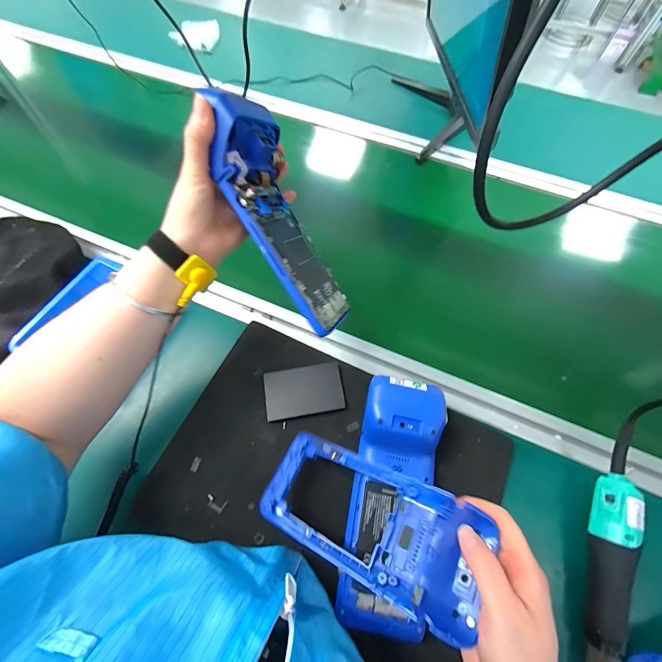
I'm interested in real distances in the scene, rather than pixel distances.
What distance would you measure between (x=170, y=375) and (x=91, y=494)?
13.8 centimetres

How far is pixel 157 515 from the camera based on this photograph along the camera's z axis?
330 millimetres

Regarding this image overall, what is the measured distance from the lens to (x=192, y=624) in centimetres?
18.5

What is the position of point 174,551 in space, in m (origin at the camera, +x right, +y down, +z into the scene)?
(-0.108, 0.152, 0.226)

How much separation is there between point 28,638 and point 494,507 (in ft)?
0.976

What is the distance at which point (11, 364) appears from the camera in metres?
0.262

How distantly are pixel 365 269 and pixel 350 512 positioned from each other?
0.658 metres

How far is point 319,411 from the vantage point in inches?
14.94

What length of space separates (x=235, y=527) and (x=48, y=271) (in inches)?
14.94

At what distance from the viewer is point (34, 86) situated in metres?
1.460

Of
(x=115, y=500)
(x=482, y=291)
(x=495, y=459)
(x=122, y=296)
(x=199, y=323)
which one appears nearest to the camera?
(x=122, y=296)

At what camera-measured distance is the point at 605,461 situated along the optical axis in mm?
345

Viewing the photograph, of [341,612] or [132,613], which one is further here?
[341,612]

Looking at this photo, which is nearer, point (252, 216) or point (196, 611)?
point (196, 611)

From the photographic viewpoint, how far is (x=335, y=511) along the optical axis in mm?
334

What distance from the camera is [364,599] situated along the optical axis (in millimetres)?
296

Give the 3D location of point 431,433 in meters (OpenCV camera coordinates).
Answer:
(0.100, 0.103, 0.327)

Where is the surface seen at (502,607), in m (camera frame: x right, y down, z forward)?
(0.110, 0.177, 0.210)

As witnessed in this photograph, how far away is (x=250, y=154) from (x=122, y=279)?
157 millimetres

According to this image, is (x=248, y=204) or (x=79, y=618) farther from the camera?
(x=248, y=204)

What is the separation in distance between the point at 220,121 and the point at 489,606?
39.6cm

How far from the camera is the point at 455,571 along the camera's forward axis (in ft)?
0.791

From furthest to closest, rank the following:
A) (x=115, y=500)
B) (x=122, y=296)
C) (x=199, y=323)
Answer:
(x=199, y=323) > (x=115, y=500) > (x=122, y=296)
